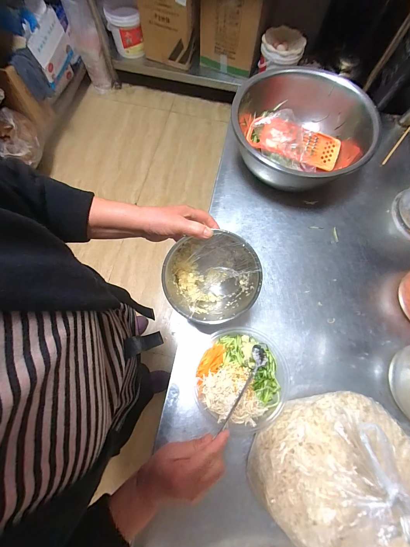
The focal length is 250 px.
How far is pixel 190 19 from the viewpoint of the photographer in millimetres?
1426

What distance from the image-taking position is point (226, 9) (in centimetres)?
132.5

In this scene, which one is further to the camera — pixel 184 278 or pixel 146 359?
pixel 146 359

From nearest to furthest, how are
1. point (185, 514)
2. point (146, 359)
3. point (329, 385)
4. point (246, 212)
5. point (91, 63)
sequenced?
point (185, 514), point (329, 385), point (246, 212), point (146, 359), point (91, 63)

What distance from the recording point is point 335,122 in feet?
2.18

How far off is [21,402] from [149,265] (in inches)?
48.87

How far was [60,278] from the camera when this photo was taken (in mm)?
242

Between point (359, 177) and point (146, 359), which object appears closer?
point (359, 177)

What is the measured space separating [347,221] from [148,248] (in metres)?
1.06

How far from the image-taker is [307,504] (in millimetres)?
350

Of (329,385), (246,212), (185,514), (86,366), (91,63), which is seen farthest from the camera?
(91,63)

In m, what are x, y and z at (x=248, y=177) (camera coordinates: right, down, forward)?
(0.113, -0.246, 0.638)

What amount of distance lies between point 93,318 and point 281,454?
1.127ft

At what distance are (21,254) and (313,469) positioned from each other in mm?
464

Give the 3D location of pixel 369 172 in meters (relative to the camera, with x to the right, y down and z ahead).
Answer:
(0.451, -0.276, 0.677)

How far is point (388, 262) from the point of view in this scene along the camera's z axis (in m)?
0.59

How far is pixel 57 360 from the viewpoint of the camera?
0.721ft

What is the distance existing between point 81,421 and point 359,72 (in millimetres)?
2140

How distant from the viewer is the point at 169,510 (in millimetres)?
423

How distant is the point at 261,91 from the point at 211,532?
3.080ft

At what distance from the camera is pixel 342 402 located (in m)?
0.42

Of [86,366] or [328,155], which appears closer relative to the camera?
[86,366]

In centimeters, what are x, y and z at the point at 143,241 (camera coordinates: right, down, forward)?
(-35.6, -18.2, 142.5)
